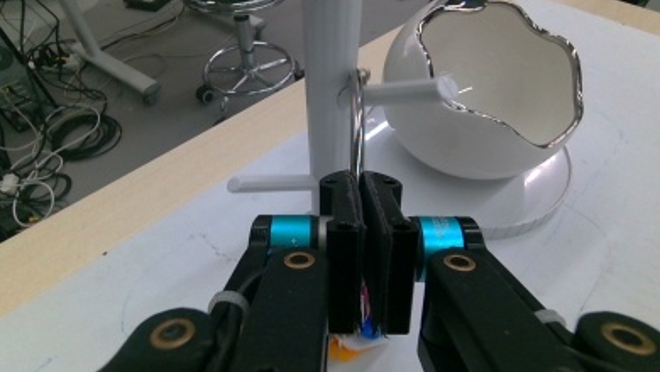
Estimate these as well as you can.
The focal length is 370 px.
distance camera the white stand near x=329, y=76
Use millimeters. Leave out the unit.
138
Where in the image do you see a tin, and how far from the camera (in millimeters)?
tin not visible
